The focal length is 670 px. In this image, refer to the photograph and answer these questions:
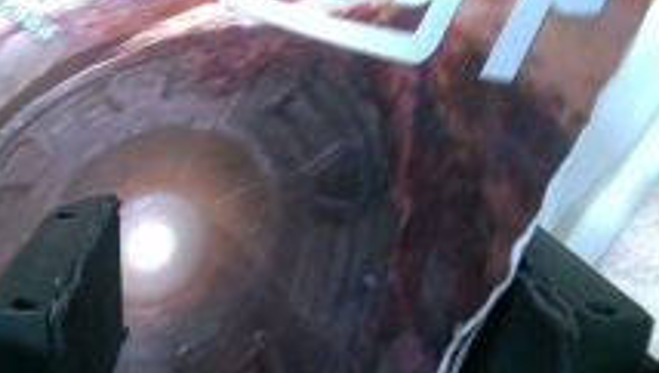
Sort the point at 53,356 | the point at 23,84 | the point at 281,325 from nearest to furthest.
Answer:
the point at 53,356 < the point at 281,325 < the point at 23,84

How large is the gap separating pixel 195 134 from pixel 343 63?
32mm

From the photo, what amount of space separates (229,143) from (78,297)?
6.1 centimetres

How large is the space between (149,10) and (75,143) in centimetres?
3.4

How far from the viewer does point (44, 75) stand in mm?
140

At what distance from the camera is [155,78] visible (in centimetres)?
13.7

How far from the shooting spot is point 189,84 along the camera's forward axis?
0.136m

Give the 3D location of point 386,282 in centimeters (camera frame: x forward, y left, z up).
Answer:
(10.3, -0.8, -1.4)

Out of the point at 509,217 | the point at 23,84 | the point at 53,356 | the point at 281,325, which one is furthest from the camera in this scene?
the point at 23,84

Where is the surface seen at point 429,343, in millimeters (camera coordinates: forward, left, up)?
(91, -13, -21)

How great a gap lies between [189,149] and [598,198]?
0.077 metres

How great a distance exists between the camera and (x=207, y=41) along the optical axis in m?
0.139

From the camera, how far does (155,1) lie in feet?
0.474

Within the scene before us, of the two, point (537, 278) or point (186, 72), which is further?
point (186, 72)

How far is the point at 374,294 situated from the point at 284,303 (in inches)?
0.63

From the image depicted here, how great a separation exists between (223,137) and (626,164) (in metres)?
0.076

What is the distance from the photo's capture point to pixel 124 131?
0.439 feet

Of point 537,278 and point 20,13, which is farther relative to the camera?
point 20,13

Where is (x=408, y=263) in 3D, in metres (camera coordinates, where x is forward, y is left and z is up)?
(0.096, -0.010, -0.011)

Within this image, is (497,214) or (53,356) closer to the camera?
(53,356)

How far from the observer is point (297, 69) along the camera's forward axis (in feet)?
0.434

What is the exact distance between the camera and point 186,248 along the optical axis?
0.408 ft

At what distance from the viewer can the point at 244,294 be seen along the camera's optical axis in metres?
0.120
